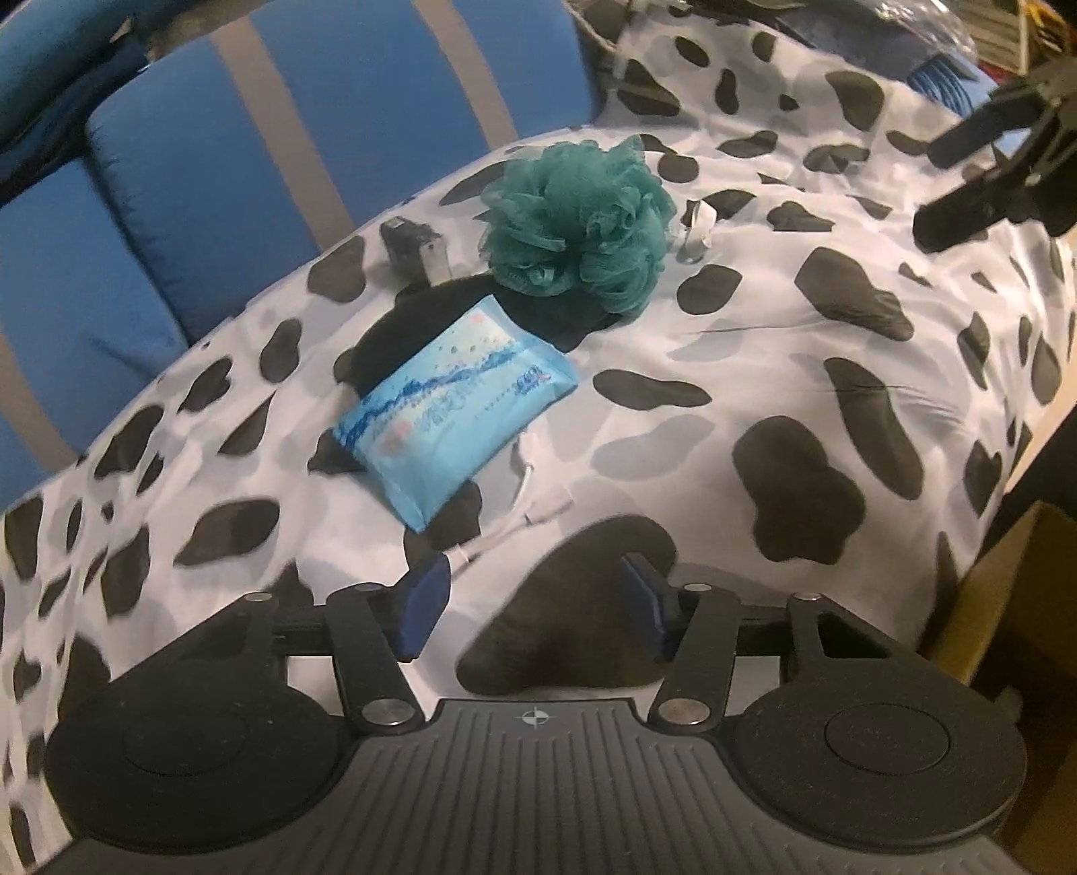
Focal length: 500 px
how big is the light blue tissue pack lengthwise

12 cm

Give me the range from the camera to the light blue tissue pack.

26 cm

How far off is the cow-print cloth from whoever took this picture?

25 cm

